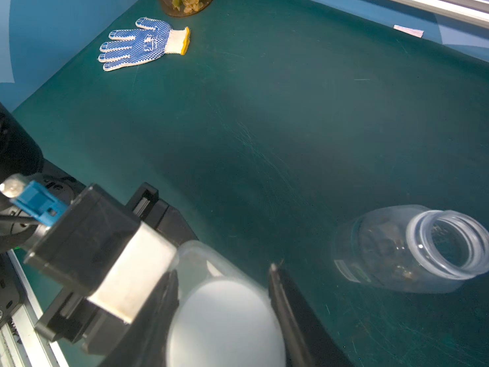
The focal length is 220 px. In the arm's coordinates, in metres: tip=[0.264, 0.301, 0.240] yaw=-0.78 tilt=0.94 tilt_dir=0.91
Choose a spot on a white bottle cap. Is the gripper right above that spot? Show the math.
White bottle cap: pixel (225, 330)
Where the gripper would land: (218, 285)
Offset right in the picture ~ 0.006 m
Offset up in the picture ~ -0.011 m
Picture right, in the arm's axes = (cos(yaw), sin(yaw)) = (cos(-0.78), sin(-0.78)) = (0.711, -0.703)
Picture up, in the arm's axes = (-sin(yaw), cos(yaw)) = (0.703, 0.711)
Move = offset right * picture right + offset up * picture up = 0.006 * (0.711, -0.703) + (-0.011) * (0.703, 0.711) = (-0.003, -0.012) m
Goal = tip + move = (0.264, 0.301) + (-0.003, -0.012) = (0.261, 0.289) m
Distance to move = sqrt((-0.003)**2 + (-0.012)**2) = 0.012 m
Lined up (within 0.02 m)? 0.012 < 0.02, so yes
